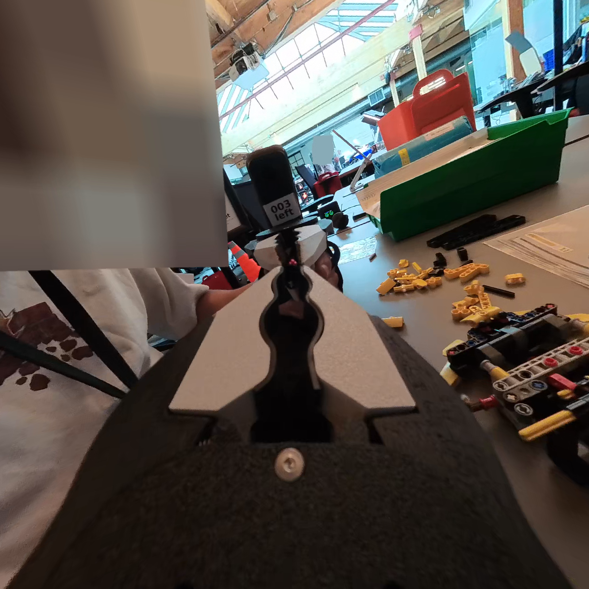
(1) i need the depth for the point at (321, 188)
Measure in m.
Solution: 3.091 metres
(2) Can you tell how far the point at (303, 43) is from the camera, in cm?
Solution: 496.6 centimetres
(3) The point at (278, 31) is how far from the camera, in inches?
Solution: 157.7 inches
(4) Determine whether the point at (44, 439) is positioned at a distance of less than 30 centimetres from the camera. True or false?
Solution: True
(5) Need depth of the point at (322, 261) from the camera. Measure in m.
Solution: 0.214 metres
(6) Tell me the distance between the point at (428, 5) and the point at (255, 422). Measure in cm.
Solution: 757.6 centimetres
